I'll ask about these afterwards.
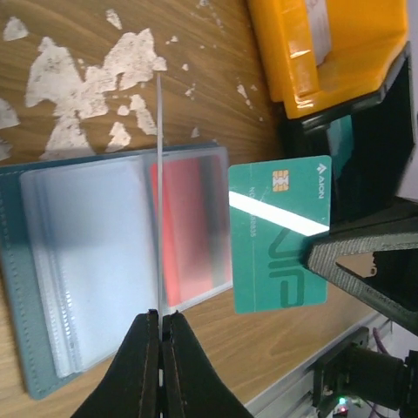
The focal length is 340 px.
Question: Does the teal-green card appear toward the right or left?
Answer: right

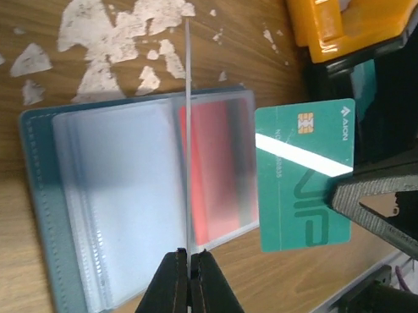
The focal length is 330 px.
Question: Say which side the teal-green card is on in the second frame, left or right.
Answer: right

